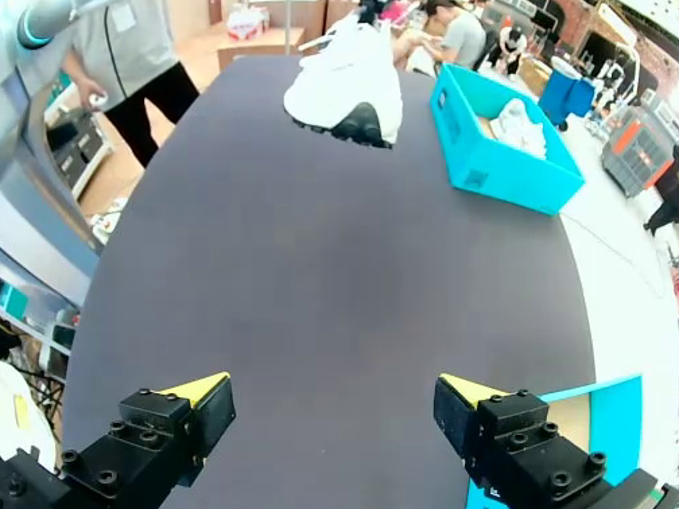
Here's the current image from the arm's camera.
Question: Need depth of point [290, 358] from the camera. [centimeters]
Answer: Approx. 34.6 cm.

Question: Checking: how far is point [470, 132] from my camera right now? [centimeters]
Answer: Approx. 45.7 cm.

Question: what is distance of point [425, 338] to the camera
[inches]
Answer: Approx. 14.9 in.

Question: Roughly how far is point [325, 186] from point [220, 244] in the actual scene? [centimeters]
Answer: Approx. 20.8 cm.

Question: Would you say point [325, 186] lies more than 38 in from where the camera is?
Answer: No.

